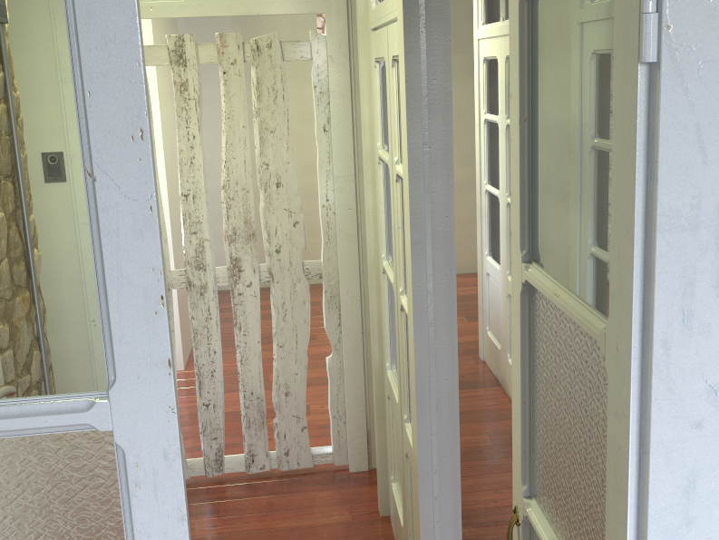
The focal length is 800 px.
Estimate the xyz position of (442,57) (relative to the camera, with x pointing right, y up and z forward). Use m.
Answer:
(0.20, 0.53, 1.97)

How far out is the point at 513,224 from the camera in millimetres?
1374

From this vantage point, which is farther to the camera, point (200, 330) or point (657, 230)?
point (200, 330)

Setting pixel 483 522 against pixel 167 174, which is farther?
pixel 167 174

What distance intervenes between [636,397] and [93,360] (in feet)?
1.99

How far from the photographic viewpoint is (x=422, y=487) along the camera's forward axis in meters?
2.24

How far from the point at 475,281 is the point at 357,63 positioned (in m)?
3.99

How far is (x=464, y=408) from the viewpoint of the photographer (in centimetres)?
464

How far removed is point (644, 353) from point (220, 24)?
6.48 m

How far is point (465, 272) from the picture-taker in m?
7.56

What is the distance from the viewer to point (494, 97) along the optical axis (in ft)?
16.3

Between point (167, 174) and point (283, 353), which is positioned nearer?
point (283, 353)

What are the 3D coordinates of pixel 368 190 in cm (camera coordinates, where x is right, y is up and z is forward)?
(4, 32, 324)

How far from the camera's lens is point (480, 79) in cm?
489

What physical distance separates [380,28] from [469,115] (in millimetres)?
4404

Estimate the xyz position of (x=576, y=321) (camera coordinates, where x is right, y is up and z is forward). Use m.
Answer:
(0.30, -0.07, 1.10)

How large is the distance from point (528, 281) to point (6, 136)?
32.9 inches

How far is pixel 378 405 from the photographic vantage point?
347cm

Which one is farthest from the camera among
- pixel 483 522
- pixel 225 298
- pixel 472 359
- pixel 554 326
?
pixel 225 298

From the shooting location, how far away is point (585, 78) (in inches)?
40.6

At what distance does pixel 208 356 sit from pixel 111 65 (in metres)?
3.16

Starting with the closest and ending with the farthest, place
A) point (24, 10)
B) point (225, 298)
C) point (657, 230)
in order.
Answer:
1. point (24, 10)
2. point (657, 230)
3. point (225, 298)

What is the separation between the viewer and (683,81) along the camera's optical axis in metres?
0.82
